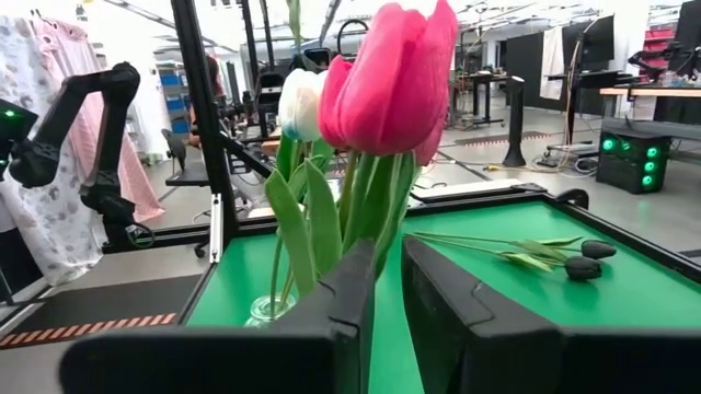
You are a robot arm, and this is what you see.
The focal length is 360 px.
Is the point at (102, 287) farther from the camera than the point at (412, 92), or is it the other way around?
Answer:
point at (102, 287)
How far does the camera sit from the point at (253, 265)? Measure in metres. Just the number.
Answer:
0.67
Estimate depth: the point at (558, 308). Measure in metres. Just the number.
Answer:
0.47
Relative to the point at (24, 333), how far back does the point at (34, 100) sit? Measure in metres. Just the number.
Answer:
0.57
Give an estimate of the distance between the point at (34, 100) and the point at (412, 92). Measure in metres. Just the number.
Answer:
3.18
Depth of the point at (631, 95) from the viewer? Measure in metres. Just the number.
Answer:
3.06
